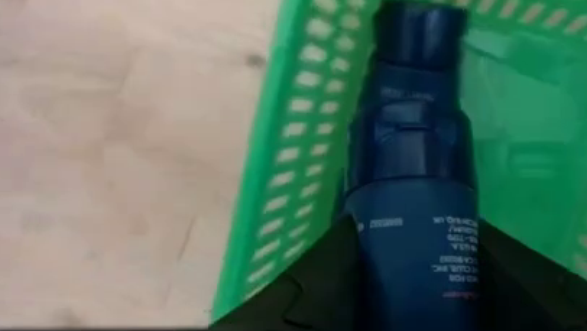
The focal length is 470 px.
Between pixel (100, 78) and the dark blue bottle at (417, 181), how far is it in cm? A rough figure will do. 14 cm
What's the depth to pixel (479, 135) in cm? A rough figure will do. 16 cm
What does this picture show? It shows a dark blue bottle-like container between black gripper fingers at a green plastic basket.
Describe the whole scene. A black gripper is at a dark blue container with pale printed text, over a green plastic basket. The basket has slotted sides and sits on a pale, wood-look surface. The view is slightly blurry.
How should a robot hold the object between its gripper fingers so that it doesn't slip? Grip its sides firmly but gently.
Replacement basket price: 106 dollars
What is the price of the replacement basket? The replacement basket costs 106 dollars.
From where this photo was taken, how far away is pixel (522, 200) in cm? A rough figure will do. 15 cm
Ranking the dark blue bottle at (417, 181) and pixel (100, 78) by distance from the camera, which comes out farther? pixel (100, 78)
